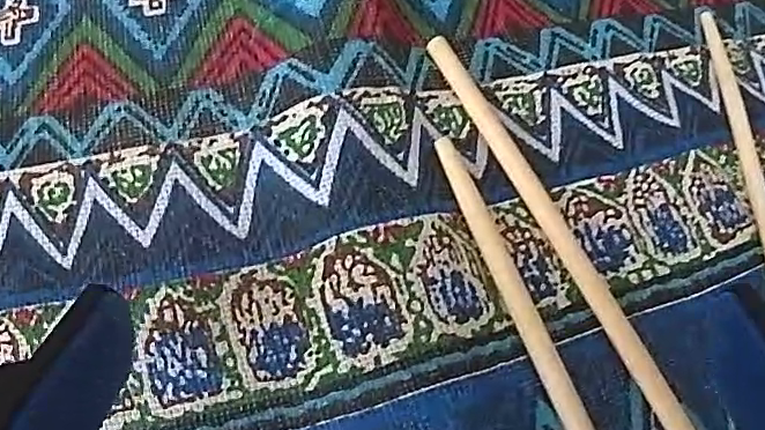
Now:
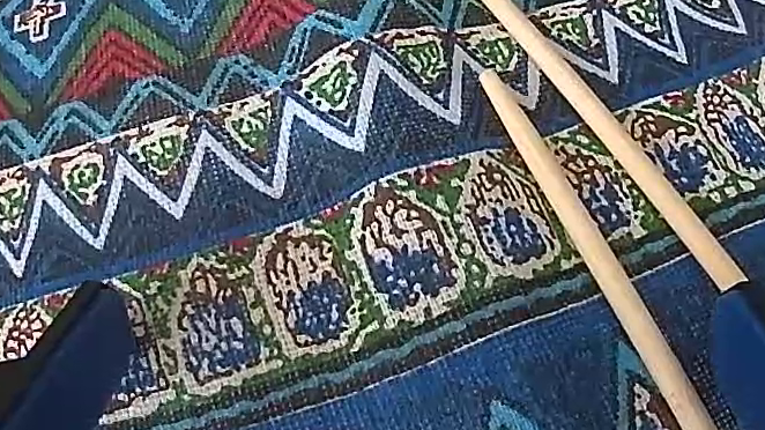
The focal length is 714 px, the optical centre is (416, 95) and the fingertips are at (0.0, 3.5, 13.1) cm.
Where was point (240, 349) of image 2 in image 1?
[203, 378]
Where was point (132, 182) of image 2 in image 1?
[101, 205]
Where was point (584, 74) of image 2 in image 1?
[527, 150]
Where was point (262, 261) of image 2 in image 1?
[228, 299]
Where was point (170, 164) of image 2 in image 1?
[139, 193]
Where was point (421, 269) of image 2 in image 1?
[373, 321]
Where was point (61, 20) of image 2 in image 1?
[34, 26]
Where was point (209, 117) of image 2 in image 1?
[179, 150]
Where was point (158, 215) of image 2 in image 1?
[126, 241]
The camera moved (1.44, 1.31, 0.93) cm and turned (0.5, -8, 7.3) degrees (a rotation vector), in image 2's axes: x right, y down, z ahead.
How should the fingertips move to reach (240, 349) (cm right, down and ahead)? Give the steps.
In image 1: (203, 378)
Lens distortion: significant, but it mostly cancels in the depth
Corrected for the turn = (203, 378) rotated by (-0.5, 8, -7.3) degrees = (344, 395)
Shift in x = 344 - 240 = 104 px
Pixels from centre = 344 - 416 = -72 px
Depth = (focal length * move right - pixels from centre * move ahead) / shift = (714 * 1.44 - (-72) * 0.93) / 104 = (1028.16 - (-66.96)) / 104 = 1095.12 / 104 = 10.5 cm
Right of the camera ~ -2.8 cm
Down from the camera ~ 4.0 cm
From the fingertips = (right, down, depth) - fingertips = (-2.8, 4.0, 10.5) - (0.0, 3.5, 13.1) = (-2.8, 0.5, -2.6) cm
Between the fingers? maybe
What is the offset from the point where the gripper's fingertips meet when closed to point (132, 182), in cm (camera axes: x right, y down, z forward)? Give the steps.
In image 1: (101, 205)
Lens distortion: significant, but it mostly cancels in the depth
Corrected for the turn = (101, 205) rotated by (-0.5, 8, -7.3) degrees = (229, 237)
Shift in x = 229 - 132 = 97 px
Pixels from centre = 229 - 416 = -187 px
Depth = (focal length * move right - pixels from centre * move ahead) / shift = (714 * 1.44 - (-187) * 0.93) / 97 = (1028.16 - (-173.91)) / 97 = 1202.07 / 97 = 12.4 cm
Right of the camera ~ -5.2 cm
Down from the camera ~ 1.6 cm
From the fingertips = (right, down, depth) - fingertips = (-5.2, 1.6, 12.4) - (0.0, 3.5, 13.1) = (-5.2, -1.9, -0.7) cm
Between the fingers? no
